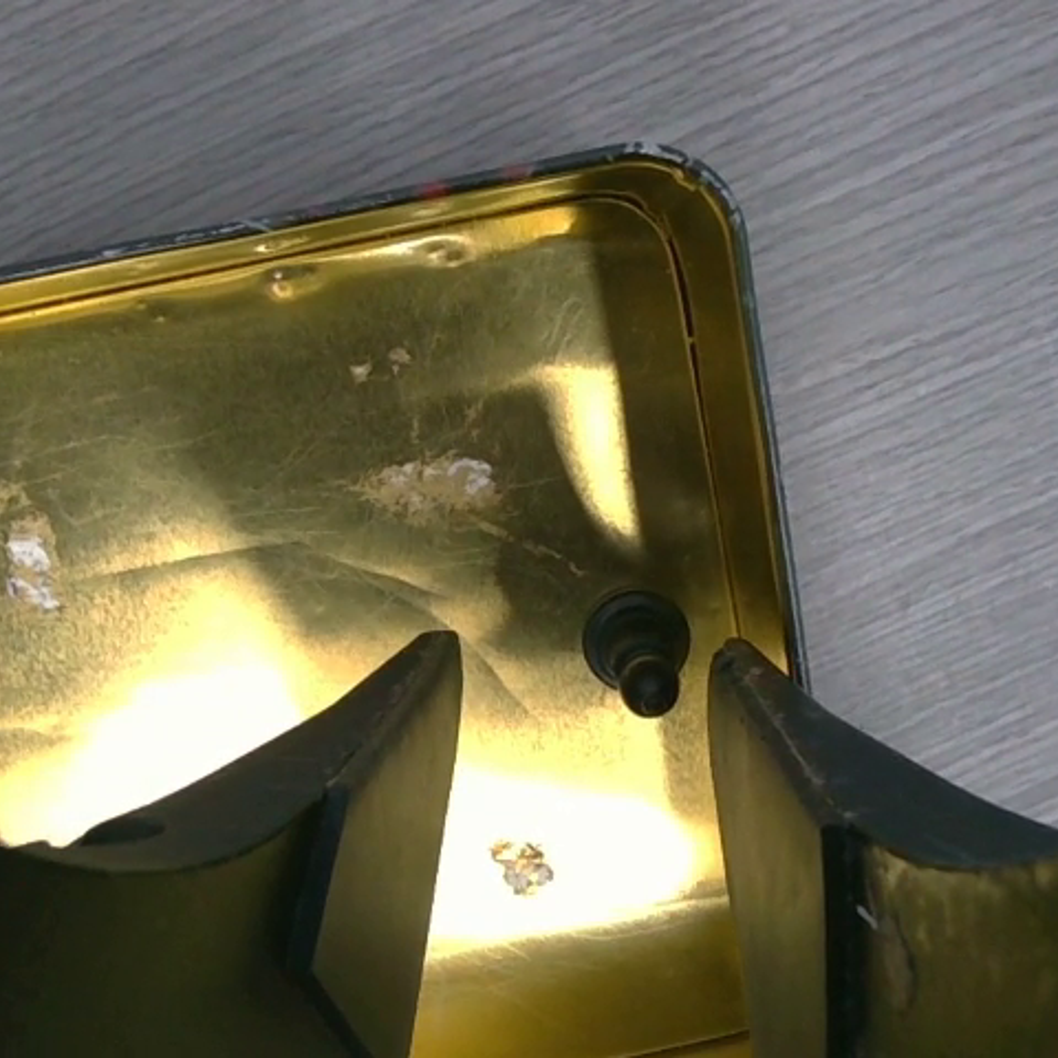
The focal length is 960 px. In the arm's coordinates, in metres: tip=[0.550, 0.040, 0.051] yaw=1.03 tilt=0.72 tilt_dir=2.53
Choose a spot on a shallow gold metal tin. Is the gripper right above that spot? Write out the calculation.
Shallow gold metal tin: at (98, 494)
Spot straight below the gripper: (570, 613)
Gap right in the picture ~ -0.084 m
Gap up in the picture ~ 0.023 m
Picture right, in the arm's axes = (cos(yaw), sin(yaw)) = (cos(1.03), sin(1.03)) = (0.515, 0.857)
Picture up, in the arm's axes = (-sin(yaw), cos(yaw)) = (-0.857, 0.515)
Move = gap right * picture right + gap up * picture up = -0.084 * (0.515, 0.857) + 0.023 * (-0.857, 0.515) = (-0.063, -0.060) m
Target = tip + move = (0.550, 0.040) + (-0.063, -0.060) = (0.487, -0.020) m
Length of the move = sqrt((-0.063)**2 + (-0.060)**2) = 0.087 m
Lined up (within 0.02 m)? 0.087 >= 0.02, so no
